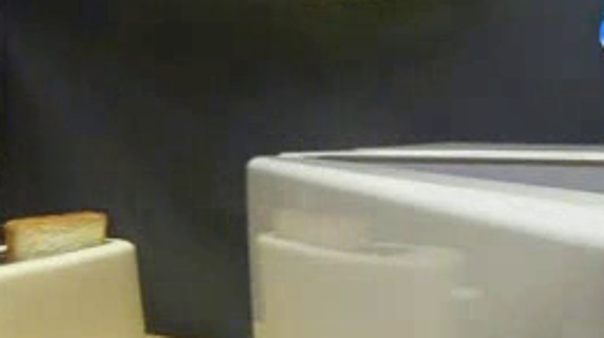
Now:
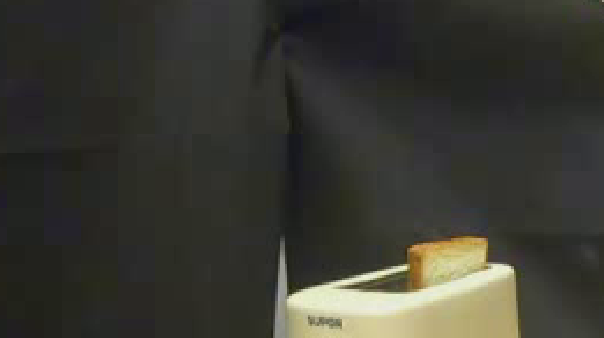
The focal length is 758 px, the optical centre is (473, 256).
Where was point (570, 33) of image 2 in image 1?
[266, 5]
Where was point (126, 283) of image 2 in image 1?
out of view
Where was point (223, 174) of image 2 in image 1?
out of view
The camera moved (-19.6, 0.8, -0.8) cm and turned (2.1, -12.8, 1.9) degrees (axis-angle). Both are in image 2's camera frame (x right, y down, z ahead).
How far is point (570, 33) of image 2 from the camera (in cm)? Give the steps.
Match in image 1: (266, 5)
Lens distortion: too large to triangulate
Depth ≈ 84.3 cm
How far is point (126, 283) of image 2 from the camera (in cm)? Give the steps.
Match in image 1: out of view, so can't triangulate
Depth ≈ 82.6 cm
